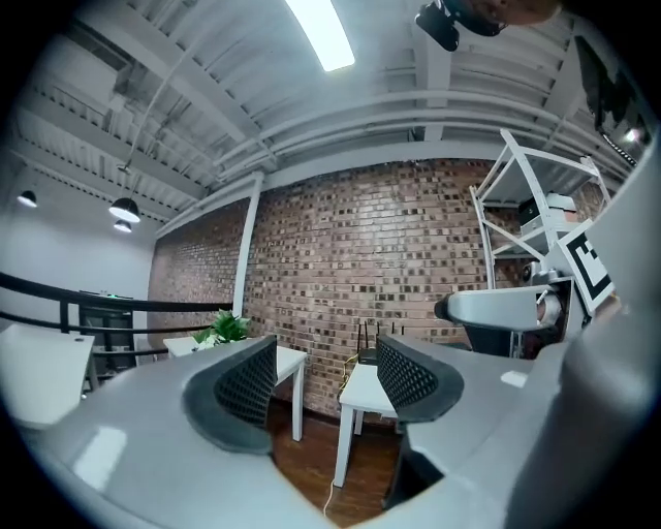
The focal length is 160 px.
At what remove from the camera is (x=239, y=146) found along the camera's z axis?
4.194ft

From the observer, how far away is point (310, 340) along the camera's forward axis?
1197 millimetres

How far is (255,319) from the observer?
1.43 m

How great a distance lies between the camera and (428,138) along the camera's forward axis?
1171mm

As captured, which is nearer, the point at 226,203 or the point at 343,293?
the point at 343,293

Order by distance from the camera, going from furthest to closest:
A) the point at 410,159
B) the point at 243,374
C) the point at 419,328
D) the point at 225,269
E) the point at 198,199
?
the point at 198,199
the point at 225,269
the point at 410,159
the point at 419,328
the point at 243,374

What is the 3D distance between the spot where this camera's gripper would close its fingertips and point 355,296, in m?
1.08

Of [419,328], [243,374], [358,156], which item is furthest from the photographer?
[358,156]

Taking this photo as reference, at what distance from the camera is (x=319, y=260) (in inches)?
51.85

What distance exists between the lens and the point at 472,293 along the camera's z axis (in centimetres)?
9.1

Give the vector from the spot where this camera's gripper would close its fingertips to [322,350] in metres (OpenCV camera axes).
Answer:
(-0.072, 0.666, 1.036)

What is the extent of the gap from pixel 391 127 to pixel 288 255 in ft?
4.97

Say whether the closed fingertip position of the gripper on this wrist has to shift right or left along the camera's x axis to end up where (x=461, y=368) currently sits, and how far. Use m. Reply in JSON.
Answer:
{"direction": "right", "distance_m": 0.040}

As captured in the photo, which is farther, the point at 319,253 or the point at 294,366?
the point at 319,253

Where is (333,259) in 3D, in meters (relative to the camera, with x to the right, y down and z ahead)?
(0.018, -0.008, 1.278)

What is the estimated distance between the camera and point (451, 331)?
2.847 feet

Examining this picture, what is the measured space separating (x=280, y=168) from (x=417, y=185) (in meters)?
1.66

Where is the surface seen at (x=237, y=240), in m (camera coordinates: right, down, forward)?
(-1.168, -0.258, 1.772)

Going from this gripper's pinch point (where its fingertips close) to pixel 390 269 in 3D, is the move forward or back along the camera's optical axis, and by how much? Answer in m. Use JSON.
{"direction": "forward", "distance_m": 0.998}

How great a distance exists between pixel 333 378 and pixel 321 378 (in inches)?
3.87

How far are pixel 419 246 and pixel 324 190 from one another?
1006mm

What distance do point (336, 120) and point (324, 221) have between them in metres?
1.11

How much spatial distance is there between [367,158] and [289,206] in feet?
3.05

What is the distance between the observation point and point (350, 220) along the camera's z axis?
129.8 cm

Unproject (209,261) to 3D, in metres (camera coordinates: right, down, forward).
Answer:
(-1.754, 0.016, 1.925)

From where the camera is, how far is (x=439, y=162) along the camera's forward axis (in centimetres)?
111.8
